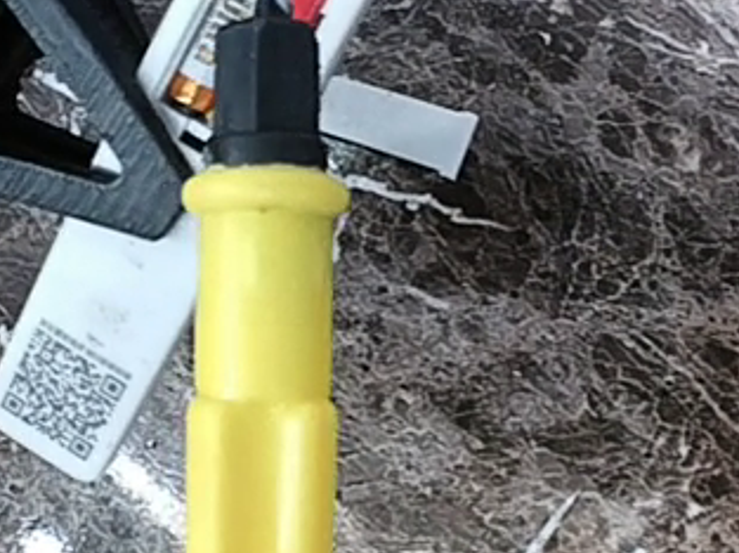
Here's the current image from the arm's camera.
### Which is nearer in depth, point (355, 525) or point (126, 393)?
Point (126, 393)

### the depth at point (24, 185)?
0.156 meters

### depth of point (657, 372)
0.269 meters

